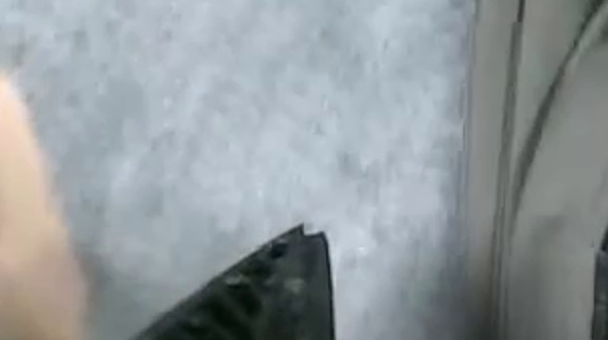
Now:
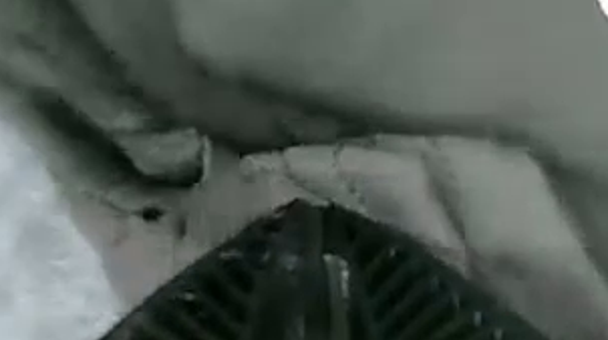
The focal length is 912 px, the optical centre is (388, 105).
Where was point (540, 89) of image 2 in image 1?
out of view
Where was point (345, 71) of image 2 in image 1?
out of view
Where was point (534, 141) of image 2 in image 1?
out of view
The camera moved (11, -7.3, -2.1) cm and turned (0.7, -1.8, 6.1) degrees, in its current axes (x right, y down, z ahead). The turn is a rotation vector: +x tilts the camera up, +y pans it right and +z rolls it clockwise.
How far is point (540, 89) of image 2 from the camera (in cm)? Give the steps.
In image 1: out of view, so can't triangulate
Depth by eye ≈ 11.8 cm
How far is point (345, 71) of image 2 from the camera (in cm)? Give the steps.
In image 1: out of view, so can't triangulate
Depth by eye ≈ 11.9 cm
